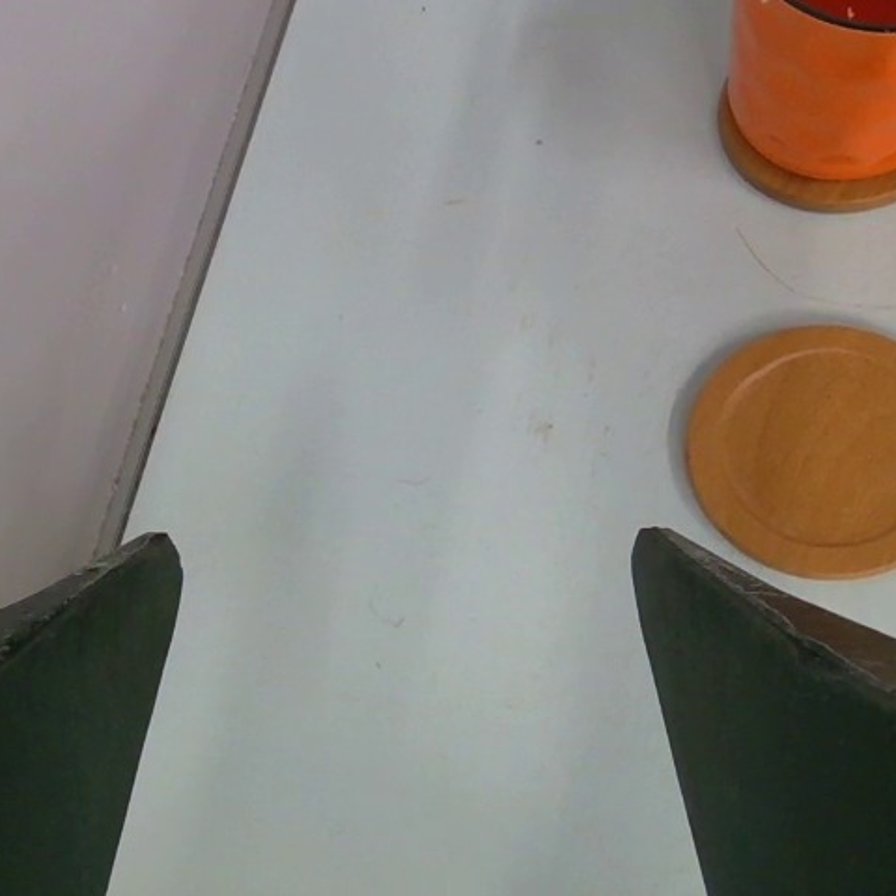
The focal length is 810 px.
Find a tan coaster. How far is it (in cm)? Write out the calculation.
Location: (831, 447)
Edges: (830, 327), (830, 577)
Size in the image = 577 - 327 = 250 px
Actual size ≈ 8.8 cm
Depth = focal length × actual size / size in the image = 810 × 8.8 / 250 = 28.5 cm
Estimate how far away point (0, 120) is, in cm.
31.2
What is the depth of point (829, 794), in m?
0.080
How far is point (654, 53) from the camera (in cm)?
34.0
